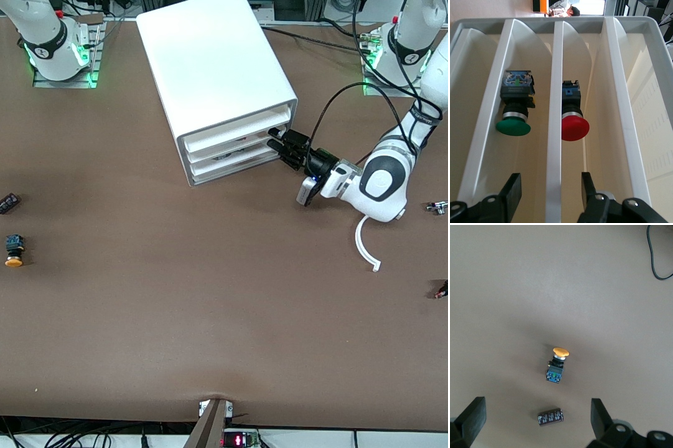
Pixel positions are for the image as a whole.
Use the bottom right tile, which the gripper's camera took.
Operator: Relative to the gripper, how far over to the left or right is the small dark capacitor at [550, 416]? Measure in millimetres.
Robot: 11 millimetres to the right.
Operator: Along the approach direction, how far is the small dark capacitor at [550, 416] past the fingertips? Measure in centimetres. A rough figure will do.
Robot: 27 centimetres.
